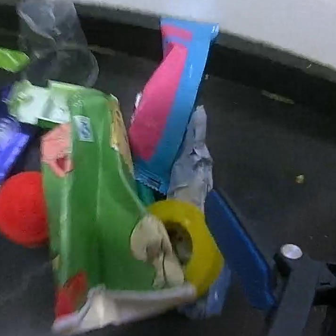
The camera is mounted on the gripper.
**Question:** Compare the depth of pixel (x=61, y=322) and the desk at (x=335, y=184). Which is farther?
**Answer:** Probably the desk at (x=335, y=184).

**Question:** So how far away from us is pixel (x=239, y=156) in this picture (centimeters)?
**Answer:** 21.9cm from the camera.

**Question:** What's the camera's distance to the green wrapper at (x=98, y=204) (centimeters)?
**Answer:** 13.6cm.

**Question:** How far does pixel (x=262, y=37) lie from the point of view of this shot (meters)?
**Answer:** 0.218m.

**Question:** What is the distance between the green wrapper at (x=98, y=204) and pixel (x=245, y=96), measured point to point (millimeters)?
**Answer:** Looks like 169mm.

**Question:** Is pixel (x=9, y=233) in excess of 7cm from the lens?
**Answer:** Yep

